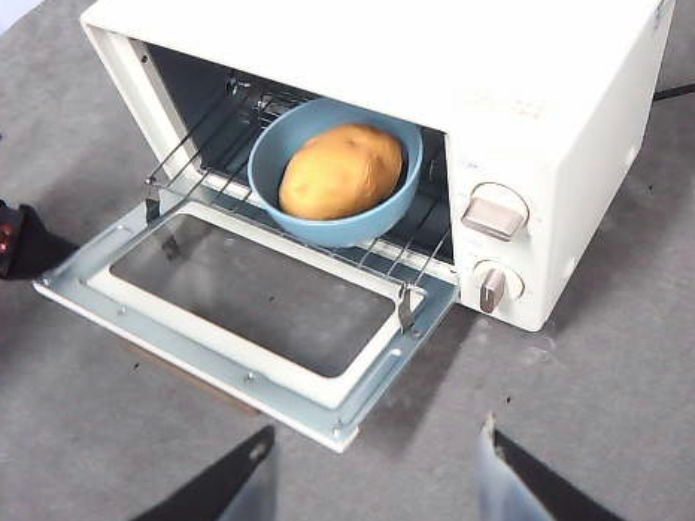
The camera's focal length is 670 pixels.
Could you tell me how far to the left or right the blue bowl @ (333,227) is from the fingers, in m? 0.028 m left
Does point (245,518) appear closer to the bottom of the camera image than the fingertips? yep
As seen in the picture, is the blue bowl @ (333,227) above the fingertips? yep
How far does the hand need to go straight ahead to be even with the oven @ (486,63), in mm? approx. 296 mm
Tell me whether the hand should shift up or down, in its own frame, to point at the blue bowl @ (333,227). down
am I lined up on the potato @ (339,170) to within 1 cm nope
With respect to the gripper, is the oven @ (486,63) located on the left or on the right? right
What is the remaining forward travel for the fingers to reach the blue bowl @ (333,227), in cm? approx. 30.1 cm
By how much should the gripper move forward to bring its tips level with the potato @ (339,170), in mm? approx. 335 mm
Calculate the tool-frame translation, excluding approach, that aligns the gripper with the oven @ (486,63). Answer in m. 0.063 m right / 0.066 m up
